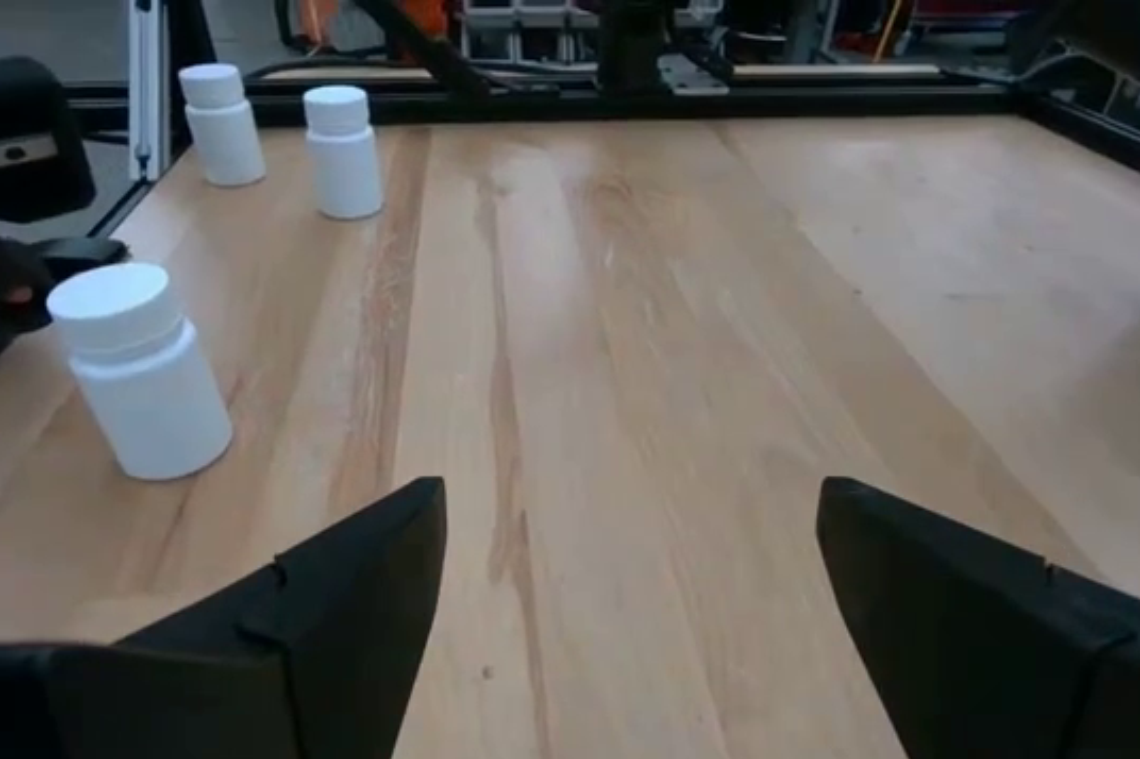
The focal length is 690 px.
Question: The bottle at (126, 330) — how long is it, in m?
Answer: 0.078

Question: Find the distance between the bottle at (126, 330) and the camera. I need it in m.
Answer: 0.218

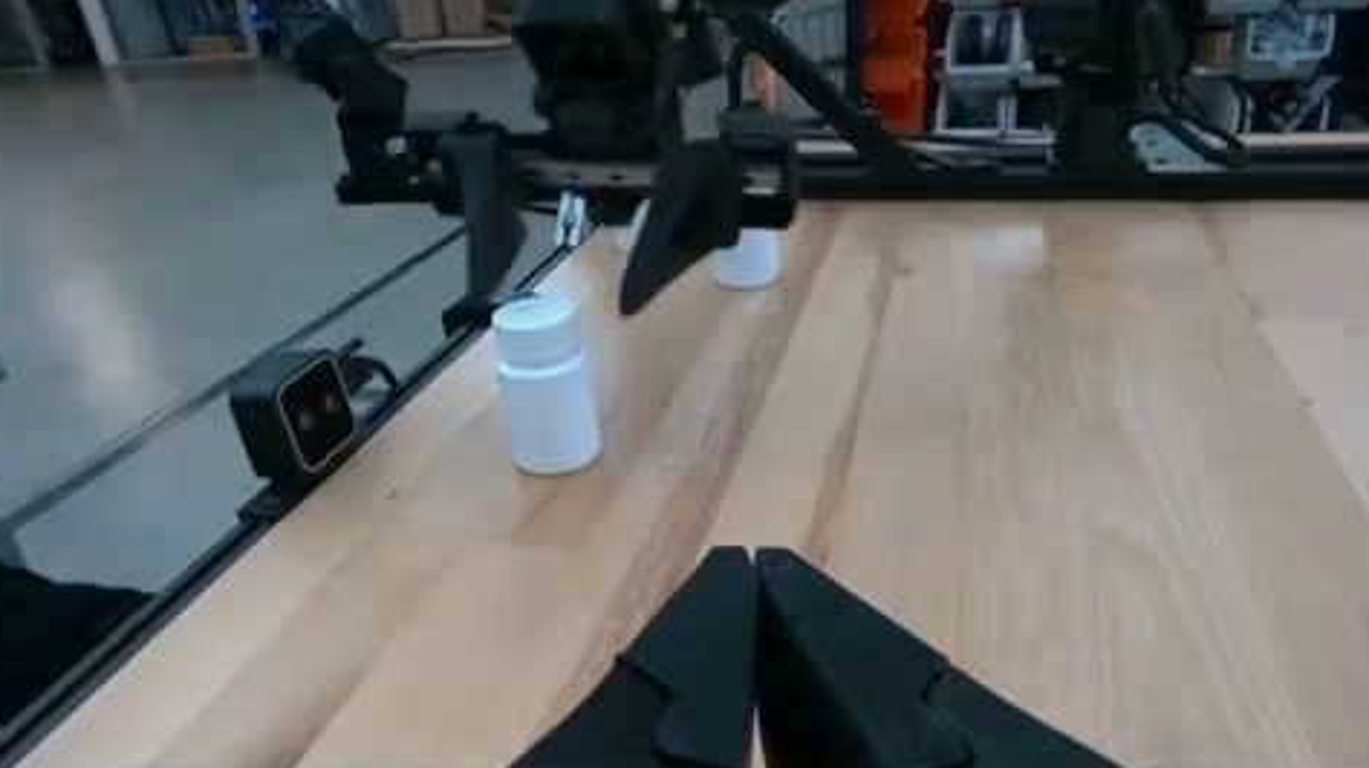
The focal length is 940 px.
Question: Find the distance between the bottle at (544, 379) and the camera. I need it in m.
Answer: 0.393

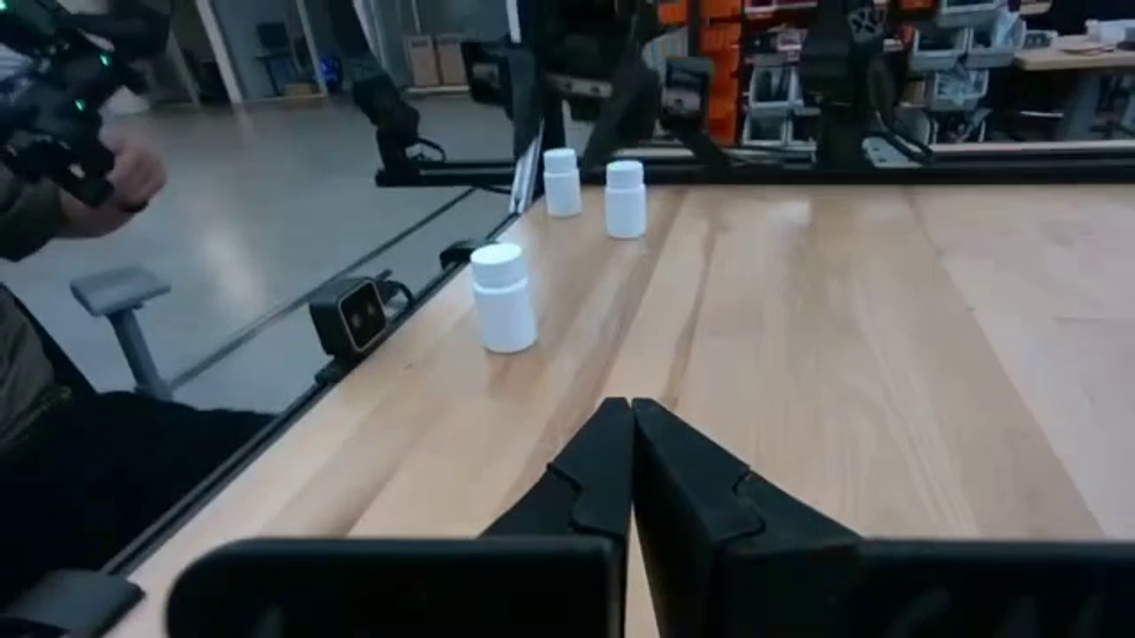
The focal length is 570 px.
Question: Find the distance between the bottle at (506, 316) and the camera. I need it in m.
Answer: 0.402

